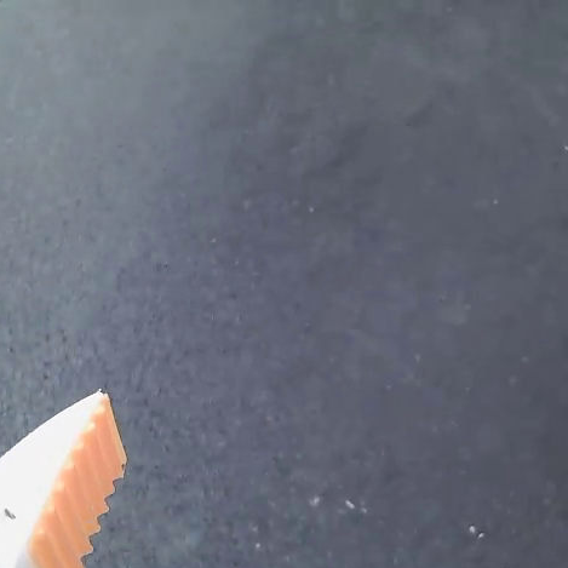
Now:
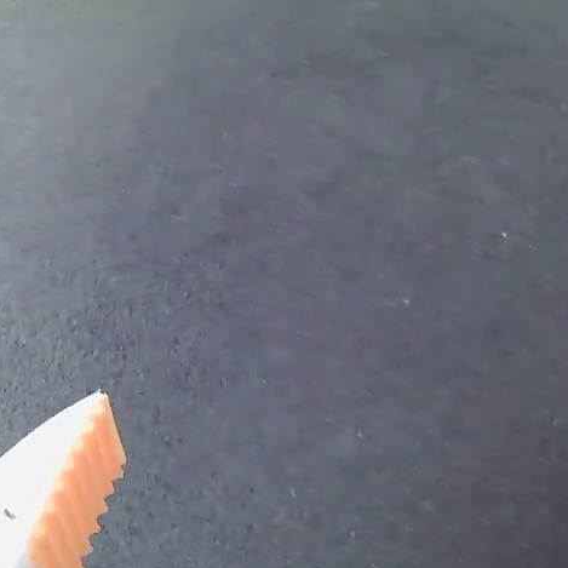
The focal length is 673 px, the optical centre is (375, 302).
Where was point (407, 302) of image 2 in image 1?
[494, 203]
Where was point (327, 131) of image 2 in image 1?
[412, 75]
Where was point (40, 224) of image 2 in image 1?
[168, 166]
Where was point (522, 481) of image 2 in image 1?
out of view
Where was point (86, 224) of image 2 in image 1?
[212, 162]
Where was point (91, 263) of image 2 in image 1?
[222, 192]
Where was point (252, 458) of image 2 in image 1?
[381, 333]
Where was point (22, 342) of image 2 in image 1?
[163, 263]
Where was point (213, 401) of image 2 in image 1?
[344, 291]
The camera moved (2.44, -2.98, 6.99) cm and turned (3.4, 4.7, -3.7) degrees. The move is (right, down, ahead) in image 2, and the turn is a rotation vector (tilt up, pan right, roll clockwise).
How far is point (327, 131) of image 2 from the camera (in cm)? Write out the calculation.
Same point in image 1: (412, 75)
Lens distortion: too large to triangulate
Depth: about 35.2 cm
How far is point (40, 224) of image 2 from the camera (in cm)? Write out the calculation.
Same point in image 1: (168, 166)
Lens distortion: too large to triangulate
Depth: about 32.1 cm
